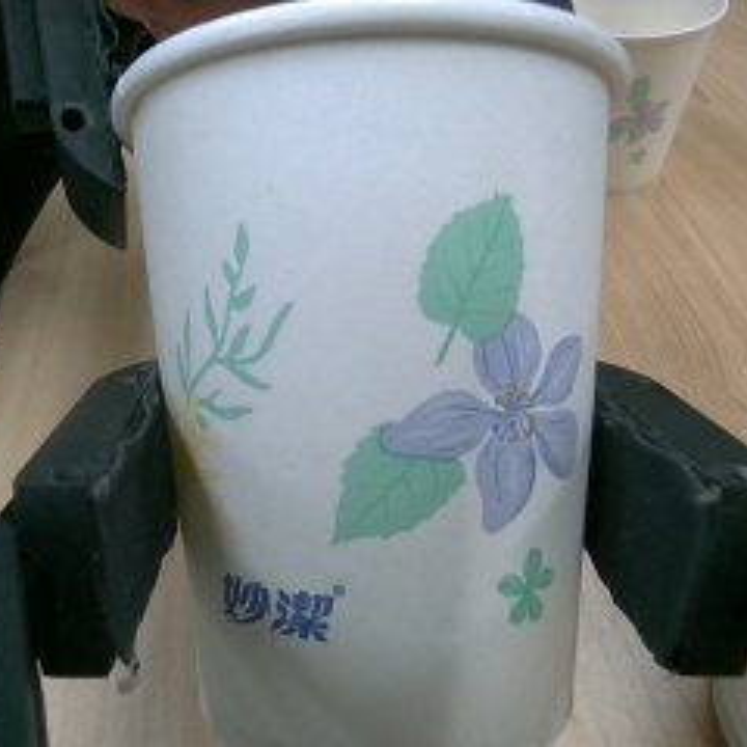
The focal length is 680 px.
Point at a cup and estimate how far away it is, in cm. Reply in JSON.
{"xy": [362, 138], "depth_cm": 6.4}
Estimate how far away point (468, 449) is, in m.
0.070
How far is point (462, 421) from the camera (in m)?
0.069
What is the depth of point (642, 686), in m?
0.185
